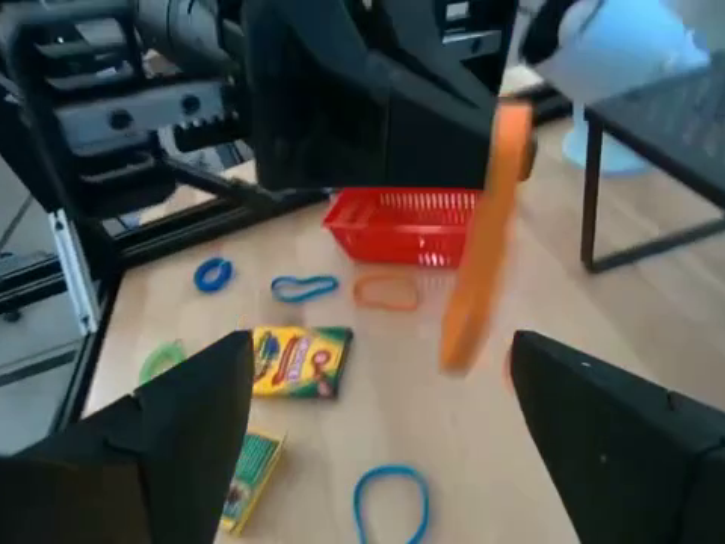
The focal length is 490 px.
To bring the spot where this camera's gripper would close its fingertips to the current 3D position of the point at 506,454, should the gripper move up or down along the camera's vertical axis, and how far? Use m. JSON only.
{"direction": "down", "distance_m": 0.104}

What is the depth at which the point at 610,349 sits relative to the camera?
372mm

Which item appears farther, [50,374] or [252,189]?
[50,374]

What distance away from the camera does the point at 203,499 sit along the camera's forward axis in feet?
0.250

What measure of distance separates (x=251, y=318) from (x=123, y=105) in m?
0.387

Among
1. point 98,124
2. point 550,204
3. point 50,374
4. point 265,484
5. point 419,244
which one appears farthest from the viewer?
point 50,374

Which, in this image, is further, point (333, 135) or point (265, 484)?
point (265, 484)

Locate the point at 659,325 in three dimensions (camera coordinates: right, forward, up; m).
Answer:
(0.222, 0.376, -0.040)

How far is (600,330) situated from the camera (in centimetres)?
38.6

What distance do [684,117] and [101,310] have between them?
23.47 inches

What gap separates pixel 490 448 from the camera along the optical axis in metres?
0.339

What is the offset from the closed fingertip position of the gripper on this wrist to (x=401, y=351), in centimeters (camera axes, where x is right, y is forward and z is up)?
(2.6, 31.1, -4.9)

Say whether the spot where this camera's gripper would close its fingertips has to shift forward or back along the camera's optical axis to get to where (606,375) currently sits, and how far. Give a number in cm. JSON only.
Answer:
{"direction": "back", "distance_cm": 2.5}

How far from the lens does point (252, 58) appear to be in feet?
0.433

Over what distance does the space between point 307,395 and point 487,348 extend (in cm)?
15.2

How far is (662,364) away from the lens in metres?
0.353

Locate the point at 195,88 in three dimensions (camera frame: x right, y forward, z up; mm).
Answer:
(-49, 141, 54)

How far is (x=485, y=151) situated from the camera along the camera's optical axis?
121mm

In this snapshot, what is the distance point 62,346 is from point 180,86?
2190 mm

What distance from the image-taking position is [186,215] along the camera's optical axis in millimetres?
659

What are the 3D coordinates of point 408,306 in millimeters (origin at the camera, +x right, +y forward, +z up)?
(42, 458, -31)

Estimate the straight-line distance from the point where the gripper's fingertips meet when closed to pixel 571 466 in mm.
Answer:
41

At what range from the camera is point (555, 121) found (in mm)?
625

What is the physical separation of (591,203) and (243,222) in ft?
1.362

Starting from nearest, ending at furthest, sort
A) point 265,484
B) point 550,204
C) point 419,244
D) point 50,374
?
point 265,484 < point 419,244 < point 550,204 < point 50,374

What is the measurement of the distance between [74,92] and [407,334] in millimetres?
342

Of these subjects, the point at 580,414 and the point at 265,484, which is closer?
the point at 580,414
